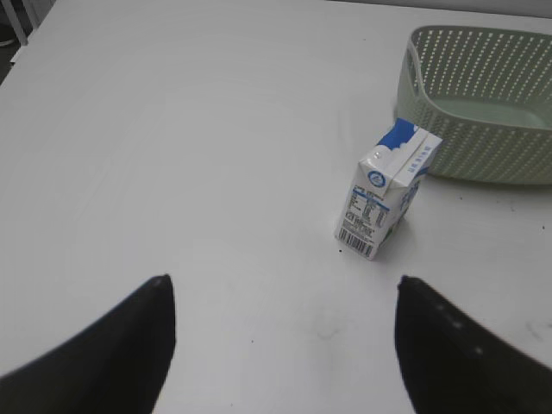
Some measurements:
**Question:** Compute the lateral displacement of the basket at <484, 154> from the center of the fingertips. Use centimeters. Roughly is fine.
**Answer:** 18 cm right.

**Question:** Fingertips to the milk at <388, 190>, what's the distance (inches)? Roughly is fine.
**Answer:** 8 in.

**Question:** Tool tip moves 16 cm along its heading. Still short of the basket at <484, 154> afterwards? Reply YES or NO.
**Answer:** YES.

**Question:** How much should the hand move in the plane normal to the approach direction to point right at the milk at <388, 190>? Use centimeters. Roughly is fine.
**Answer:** 8 cm right, then 3 cm down.

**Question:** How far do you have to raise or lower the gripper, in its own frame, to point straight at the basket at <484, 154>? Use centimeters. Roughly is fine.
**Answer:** 3 cm down.

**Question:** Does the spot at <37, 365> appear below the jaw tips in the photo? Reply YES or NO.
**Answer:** YES.

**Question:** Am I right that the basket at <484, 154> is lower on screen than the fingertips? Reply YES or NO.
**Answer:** NO.

